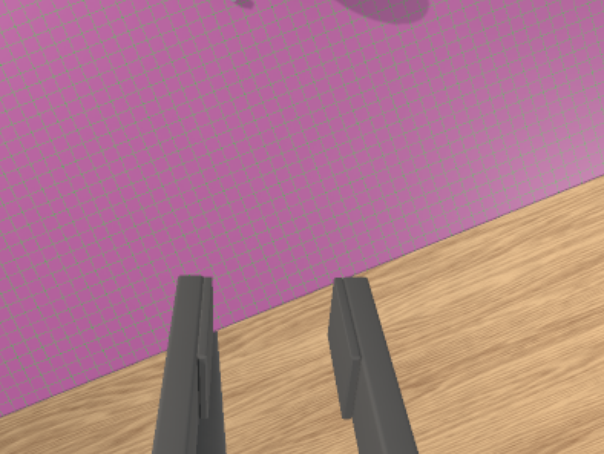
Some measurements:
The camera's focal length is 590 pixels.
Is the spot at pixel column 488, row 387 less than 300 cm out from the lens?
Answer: Yes.
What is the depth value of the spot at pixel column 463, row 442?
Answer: 134.9 cm or so.
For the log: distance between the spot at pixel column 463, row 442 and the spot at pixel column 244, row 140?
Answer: Estimated: 115.7 cm.
